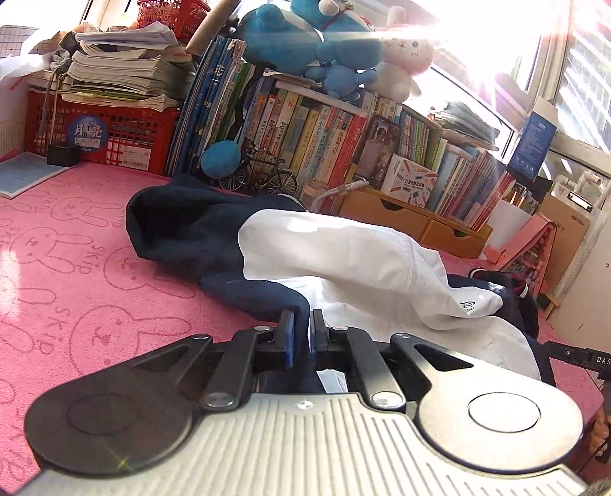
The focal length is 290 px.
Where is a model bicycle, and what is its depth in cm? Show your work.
Position in the image: (281, 179)
Opposite edges: (258, 190), (261, 149)
Apparent size = √((261 - 258)² + (190 - 149)²) = 41 px
True size ≈ 8.4 cm
Distance from the camera = focal length × true size / apparent size = 290 × 8.4 / 41 = 59.4 cm
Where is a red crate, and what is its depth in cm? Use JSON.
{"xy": [143, 129], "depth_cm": 43.3}
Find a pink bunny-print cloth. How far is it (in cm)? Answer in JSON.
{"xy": [83, 305], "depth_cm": 19.0}
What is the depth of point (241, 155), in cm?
54.0
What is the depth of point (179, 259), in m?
0.269
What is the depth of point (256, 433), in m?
0.049
